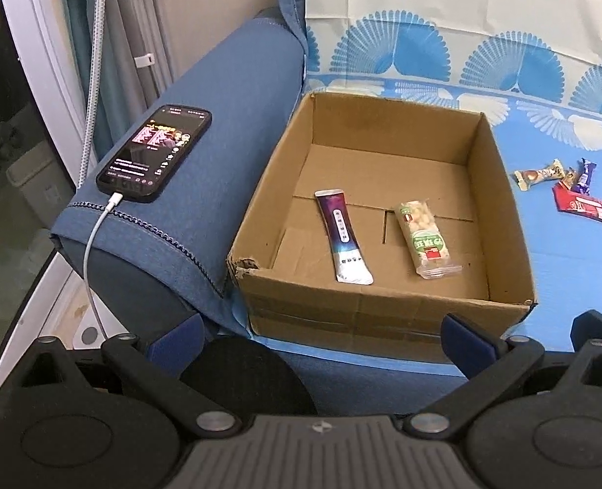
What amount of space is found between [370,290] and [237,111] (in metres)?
0.32

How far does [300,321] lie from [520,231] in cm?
24.9

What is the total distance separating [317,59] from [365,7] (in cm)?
16.5

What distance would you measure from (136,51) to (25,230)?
0.73 m

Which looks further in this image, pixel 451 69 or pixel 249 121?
pixel 451 69

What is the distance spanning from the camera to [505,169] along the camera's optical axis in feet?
1.29

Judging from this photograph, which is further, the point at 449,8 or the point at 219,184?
the point at 449,8

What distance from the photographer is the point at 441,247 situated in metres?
0.41

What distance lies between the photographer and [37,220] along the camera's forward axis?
1.06 metres

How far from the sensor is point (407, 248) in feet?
1.50

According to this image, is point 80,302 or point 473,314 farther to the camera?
point 80,302

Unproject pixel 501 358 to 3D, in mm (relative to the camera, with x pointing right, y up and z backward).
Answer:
(53, -31, -84)

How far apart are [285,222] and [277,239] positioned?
0.04m

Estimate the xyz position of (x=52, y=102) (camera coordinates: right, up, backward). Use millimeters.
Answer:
(-771, 420, -863)

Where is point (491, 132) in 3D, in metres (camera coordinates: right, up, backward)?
(0.271, 0.159, -0.451)

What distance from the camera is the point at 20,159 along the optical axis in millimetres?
1013

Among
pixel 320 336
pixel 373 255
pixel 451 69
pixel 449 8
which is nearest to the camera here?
pixel 320 336

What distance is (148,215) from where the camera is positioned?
337 millimetres

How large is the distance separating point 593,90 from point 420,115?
58.6 centimetres

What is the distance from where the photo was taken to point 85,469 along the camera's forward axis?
0.04 metres

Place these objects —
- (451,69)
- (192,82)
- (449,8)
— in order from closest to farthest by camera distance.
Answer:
(192,82) < (449,8) < (451,69)

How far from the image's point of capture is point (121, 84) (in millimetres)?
806

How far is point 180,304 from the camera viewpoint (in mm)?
346
